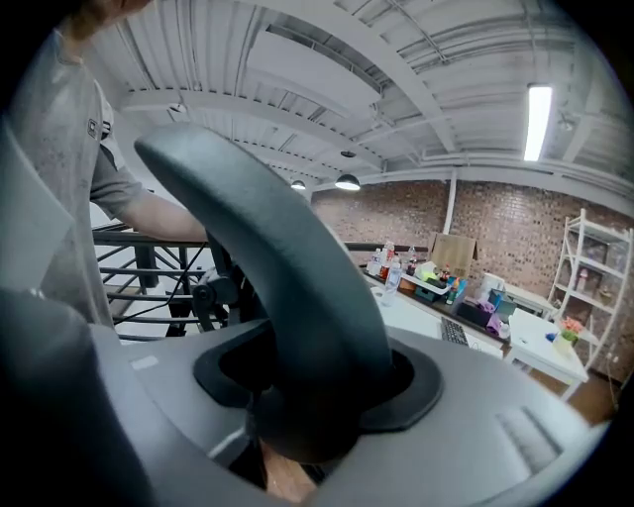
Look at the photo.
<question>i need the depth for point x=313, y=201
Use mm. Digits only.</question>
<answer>6589</answer>
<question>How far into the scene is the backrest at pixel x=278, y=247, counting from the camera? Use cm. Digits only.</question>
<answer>4.6</answer>
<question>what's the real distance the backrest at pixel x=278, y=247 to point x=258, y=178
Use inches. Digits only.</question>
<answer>1.0</answer>
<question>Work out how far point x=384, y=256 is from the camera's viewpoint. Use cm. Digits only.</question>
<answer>121.3</answer>
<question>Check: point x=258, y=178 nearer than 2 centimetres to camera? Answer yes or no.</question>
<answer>No.</answer>
